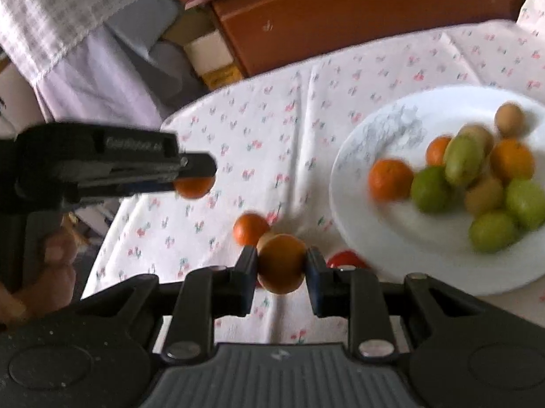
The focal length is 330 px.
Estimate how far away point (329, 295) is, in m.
0.091
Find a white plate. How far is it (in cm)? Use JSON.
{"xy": [399, 239], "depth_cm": 19.4}
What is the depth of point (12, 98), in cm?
57.3
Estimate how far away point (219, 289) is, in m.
0.092
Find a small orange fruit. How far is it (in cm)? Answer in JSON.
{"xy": [248, 229], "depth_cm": 23.6}
